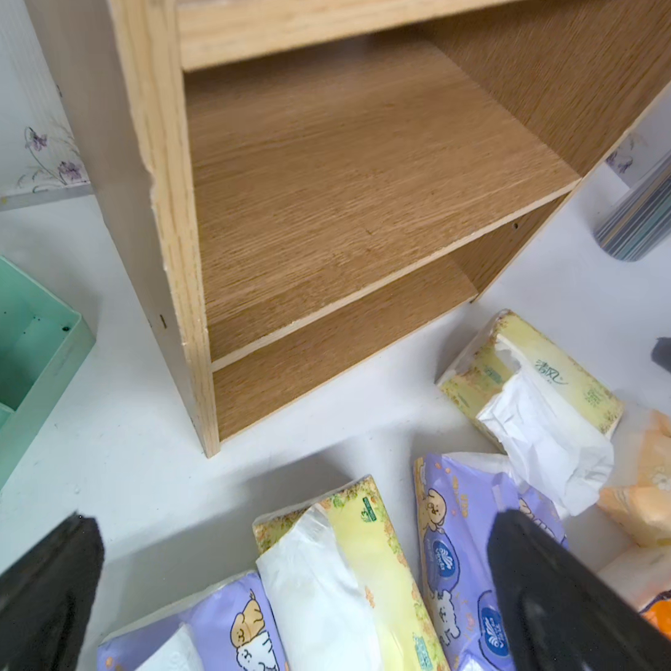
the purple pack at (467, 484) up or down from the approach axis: down
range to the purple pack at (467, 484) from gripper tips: 26 centimeters
